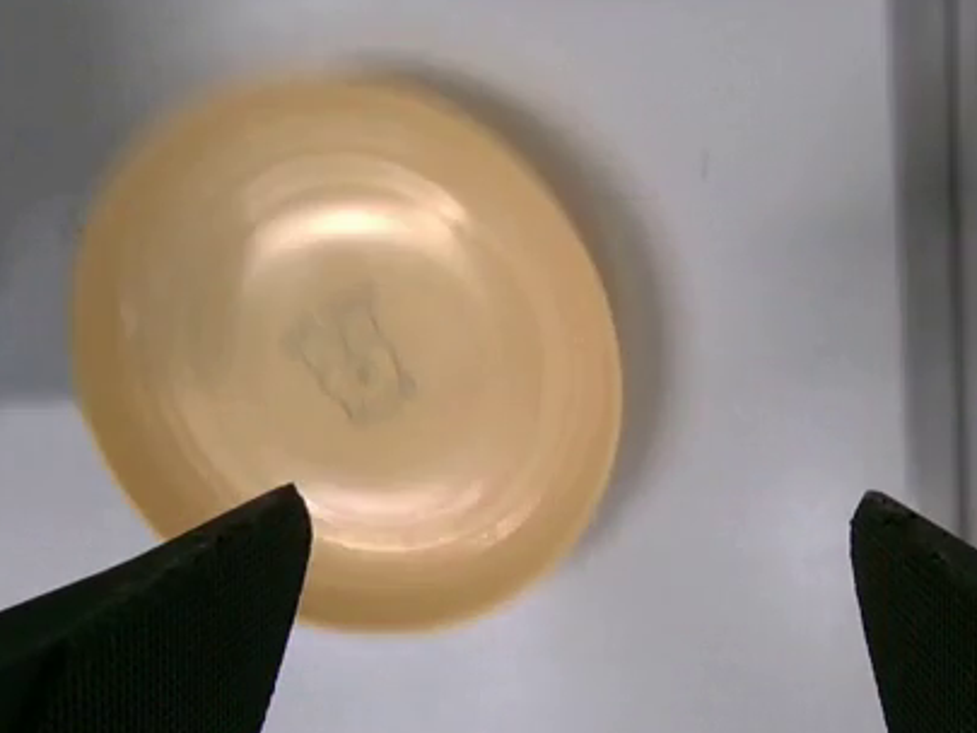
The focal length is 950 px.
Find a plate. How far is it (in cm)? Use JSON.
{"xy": [338, 297], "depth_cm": 33.9}
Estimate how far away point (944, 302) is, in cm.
30.9
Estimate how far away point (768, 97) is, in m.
0.298
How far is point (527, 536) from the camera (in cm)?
34.9
